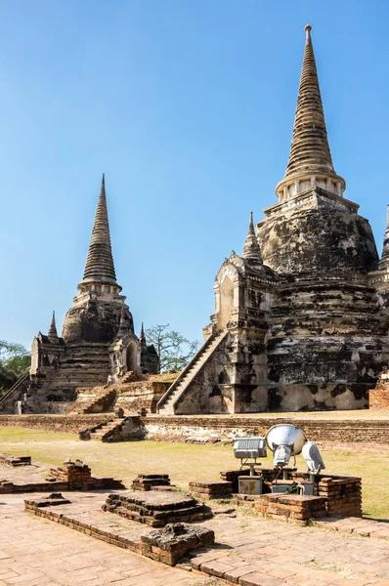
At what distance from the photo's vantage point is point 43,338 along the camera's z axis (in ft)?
118

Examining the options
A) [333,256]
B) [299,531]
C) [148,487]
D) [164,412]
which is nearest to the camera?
[299,531]

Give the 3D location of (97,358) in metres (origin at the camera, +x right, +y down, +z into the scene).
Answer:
(-6.05, 4.10, 35.19)

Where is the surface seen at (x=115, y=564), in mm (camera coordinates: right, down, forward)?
(-696, 2399, 5004)

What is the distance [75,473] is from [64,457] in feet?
16.5

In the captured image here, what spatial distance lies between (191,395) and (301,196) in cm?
1119

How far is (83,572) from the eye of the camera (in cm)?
477

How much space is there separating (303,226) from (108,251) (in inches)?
696

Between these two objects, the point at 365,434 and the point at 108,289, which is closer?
the point at 365,434

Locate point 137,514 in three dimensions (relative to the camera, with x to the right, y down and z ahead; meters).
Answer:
(-0.64, 2.48, 6.33)

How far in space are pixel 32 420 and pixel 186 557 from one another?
2321 centimetres

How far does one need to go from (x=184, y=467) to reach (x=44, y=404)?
24542 mm

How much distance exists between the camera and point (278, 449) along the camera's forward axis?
7805mm

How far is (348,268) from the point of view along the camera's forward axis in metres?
24.2

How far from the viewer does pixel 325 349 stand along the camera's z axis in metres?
21.6

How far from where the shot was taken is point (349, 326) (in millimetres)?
22250

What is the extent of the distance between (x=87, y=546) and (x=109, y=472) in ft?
19.0

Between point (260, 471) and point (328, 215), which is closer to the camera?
point (260, 471)

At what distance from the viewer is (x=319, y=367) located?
21.4m

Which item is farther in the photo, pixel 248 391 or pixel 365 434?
pixel 248 391

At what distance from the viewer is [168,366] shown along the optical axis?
51281mm

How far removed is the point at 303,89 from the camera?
29.8 meters

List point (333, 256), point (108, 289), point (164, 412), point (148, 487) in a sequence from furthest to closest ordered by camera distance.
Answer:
1. point (108, 289)
2. point (333, 256)
3. point (164, 412)
4. point (148, 487)
